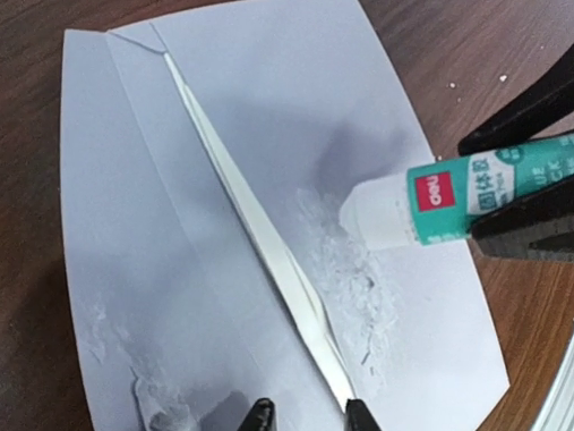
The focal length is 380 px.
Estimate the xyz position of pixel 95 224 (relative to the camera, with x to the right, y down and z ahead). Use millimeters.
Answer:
(-55, 2, 100)

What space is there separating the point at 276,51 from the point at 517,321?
187 millimetres

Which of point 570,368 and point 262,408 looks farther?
point 570,368

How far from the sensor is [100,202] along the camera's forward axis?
10.2 centimetres

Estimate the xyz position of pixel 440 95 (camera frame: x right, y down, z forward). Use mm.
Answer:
(76, -60, 173)

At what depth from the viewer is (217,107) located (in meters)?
0.121

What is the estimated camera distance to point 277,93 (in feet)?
0.433

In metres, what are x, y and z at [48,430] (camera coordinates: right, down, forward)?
(-0.071, 0.063, 0.086)

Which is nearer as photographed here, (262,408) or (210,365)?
(262,408)

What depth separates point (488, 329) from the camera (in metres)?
0.168

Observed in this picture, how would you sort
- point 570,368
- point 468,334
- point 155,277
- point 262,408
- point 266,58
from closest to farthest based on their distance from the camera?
point 262,408
point 155,277
point 266,58
point 468,334
point 570,368

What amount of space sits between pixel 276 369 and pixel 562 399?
0.233m

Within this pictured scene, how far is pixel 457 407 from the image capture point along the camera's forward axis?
152 mm

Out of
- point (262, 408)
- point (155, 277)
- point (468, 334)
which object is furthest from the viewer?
point (468, 334)

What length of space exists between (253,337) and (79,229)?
0.062 m

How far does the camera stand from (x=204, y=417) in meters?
0.105

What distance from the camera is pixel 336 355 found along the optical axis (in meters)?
0.128

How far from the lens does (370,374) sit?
5.23 inches

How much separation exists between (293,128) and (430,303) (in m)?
0.091

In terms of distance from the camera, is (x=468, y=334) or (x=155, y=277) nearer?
(x=155, y=277)

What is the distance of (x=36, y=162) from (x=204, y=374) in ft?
0.265

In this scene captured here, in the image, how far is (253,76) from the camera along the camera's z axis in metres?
0.129

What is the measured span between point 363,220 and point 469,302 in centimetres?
9.4
